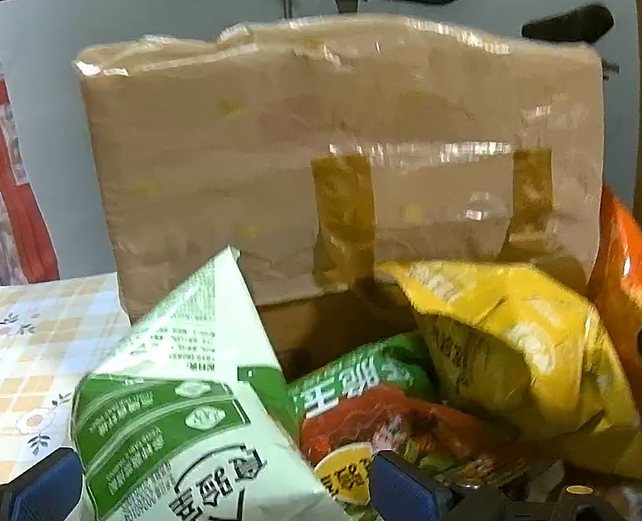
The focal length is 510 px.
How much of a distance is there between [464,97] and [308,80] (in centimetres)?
8.2

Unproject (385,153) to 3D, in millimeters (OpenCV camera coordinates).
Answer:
(34, -54, 257)

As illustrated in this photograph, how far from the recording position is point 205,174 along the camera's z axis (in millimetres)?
246

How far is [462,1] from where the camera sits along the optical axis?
1360 millimetres

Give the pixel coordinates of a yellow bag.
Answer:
(521, 350)

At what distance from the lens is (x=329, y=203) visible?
0.261 meters

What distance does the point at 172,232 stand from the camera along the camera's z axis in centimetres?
25.3

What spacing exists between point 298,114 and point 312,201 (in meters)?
0.045

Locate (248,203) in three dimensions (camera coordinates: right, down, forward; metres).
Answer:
(-0.036, -0.029, 0.254)

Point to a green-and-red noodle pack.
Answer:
(371, 412)

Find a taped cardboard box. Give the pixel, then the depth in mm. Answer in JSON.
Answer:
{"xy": [344, 159], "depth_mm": 254}

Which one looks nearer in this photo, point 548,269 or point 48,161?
point 548,269

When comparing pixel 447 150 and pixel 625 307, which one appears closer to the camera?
pixel 625 307

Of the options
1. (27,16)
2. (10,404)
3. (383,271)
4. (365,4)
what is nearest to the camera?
(383,271)

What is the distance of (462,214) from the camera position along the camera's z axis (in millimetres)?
277

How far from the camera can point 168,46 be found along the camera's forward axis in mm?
227

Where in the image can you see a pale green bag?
[194,439]

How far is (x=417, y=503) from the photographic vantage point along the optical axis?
4.11 inches

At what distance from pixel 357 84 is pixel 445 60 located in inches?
1.91

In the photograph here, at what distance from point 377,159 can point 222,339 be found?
124 millimetres

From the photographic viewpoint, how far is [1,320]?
46.1 cm
